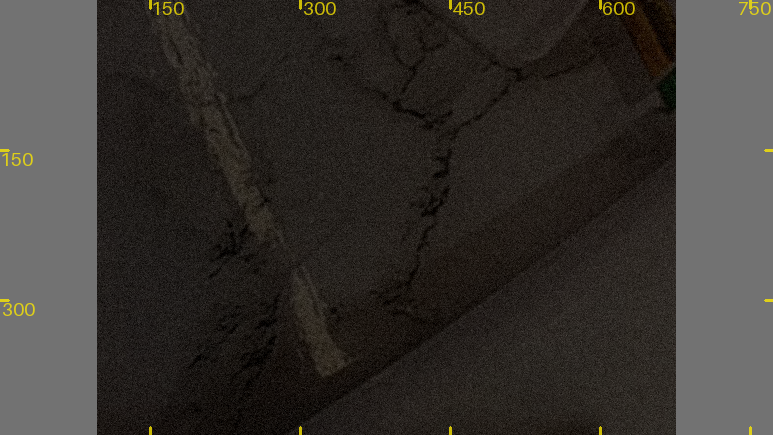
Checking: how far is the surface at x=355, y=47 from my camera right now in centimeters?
11.8 centimeters.
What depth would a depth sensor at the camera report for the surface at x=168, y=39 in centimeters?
11.1 centimeters.
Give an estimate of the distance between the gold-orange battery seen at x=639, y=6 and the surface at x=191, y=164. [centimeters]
8.9 centimeters.
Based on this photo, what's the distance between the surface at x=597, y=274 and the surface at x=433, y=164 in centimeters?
3.6 centimeters.
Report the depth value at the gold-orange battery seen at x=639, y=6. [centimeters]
11.7 centimeters.
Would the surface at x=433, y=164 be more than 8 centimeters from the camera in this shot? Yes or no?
Yes.
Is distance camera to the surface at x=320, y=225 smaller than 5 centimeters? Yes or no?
No.
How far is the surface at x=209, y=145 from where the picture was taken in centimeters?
11.1 centimeters.
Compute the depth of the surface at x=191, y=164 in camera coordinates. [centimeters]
11.0 centimeters.
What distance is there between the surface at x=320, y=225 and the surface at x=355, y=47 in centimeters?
3.3 centimeters.
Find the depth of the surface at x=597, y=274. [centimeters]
10.0 centimeters.
